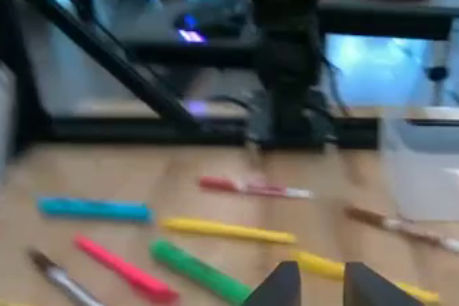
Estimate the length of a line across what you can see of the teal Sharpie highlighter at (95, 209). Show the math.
True size ≈ 12.2 cm
Opposite edges: (38, 205), (151, 213)
Size in the image = √((151 - 38)² + (213 - 205)²) = 113 px
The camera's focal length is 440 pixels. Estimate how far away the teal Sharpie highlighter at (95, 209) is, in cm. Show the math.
Distance = focal length × true size / size in the image = 440 × 12.2 / 113 = 47.5 cm
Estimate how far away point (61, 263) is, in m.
0.40
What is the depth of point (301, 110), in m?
0.59
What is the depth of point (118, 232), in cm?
44.4
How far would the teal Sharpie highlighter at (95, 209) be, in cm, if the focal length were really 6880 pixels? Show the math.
Distance = focal length × true size / size in the image = 6880 × 12.2 / 113 = 742.8 cm
